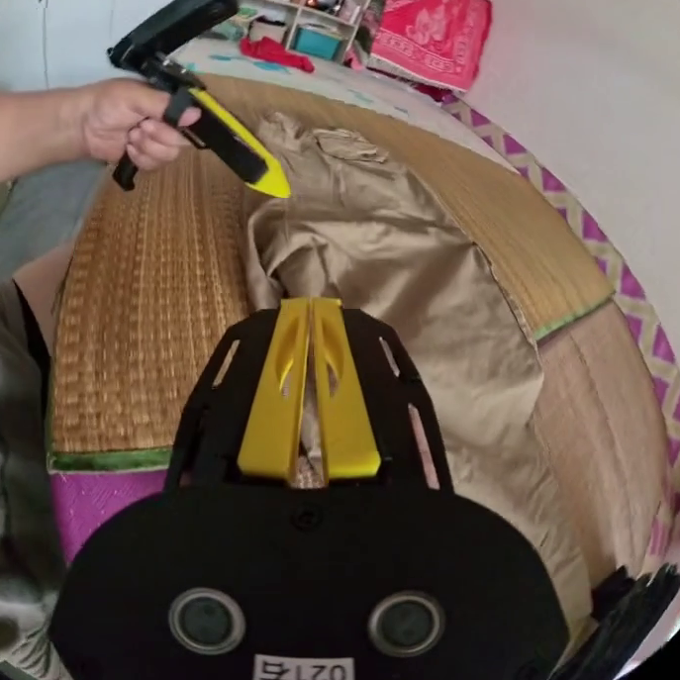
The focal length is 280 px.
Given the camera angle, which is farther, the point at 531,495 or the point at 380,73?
the point at 380,73

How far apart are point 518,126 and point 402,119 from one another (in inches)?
60.48

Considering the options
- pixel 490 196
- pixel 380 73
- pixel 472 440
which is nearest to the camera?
pixel 472 440

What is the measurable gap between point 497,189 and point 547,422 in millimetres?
1244

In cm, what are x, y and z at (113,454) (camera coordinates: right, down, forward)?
(-22.7, 12.6, 22.2)

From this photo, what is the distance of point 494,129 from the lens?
2.012 meters

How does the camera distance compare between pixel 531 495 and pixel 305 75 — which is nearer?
pixel 531 495

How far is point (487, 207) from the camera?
1.018 metres

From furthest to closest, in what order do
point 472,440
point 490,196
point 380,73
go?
1. point 380,73
2. point 490,196
3. point 472,440

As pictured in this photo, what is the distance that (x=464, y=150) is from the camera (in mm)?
1437

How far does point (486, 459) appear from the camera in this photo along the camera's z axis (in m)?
0.432

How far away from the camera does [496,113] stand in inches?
76.24

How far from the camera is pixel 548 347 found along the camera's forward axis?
0.696 m

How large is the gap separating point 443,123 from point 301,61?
1.188 meters

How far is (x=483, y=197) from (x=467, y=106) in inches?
85.66

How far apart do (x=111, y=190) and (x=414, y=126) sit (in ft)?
5.174

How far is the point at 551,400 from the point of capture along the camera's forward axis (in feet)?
1.966

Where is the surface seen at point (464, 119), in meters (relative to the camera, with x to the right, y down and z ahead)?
(1.355, -2.213, 2.216)

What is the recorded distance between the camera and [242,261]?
0.404 meters

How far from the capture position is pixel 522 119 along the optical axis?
176.3 centimetres

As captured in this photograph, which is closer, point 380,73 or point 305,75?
point 305,75

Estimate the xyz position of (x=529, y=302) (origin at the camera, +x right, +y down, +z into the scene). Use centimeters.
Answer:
(58.2, -9.9, 76.2)

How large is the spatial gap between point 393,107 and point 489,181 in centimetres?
78.8
